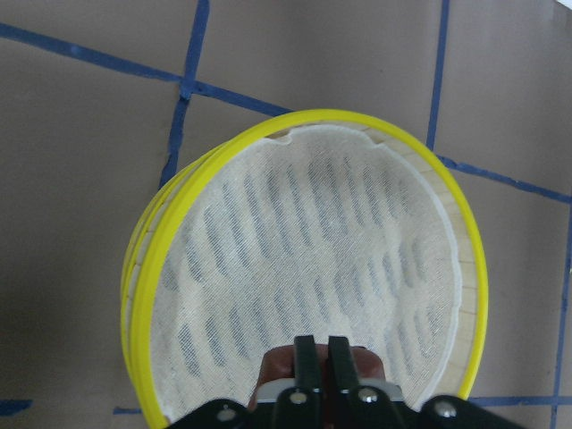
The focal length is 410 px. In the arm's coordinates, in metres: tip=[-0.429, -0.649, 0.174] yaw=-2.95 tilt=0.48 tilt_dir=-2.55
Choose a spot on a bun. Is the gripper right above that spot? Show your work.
Bun: pixel (279, 365)
Going straight down, the gripper lands at: (243, 324)
Gap right in the image ≈ -0.016 m, after correcting for the viewing angle (in raw pixels, the point is right of the landing spot)
Gap up in the image ≈ 0.001 m
Image right, in the arm's axes = (cos(yaw), sin(yaw)) = (cos(-2.95), sin(-2.95)) = (-0.982, -0.190)
Image up, in the arm's axes = (-sin(yaw), cos(yaw)) = (0.190, -0.982)
Move = gap right × image right + gap up × image up = -0.016 × (-0.982, -0.190) + 0.001 × (0.190, -0.982) = (0.016, 0.002) m
Target = tip + move = (-0.429, -0.649) + (0.016, 0.002) = (-0.413, -0.647) m
Distance to move = √(0.016² + 0.002²) = 0.016 m
Lined up (within 0.02 m)? 0.016 < 0.02, so yes
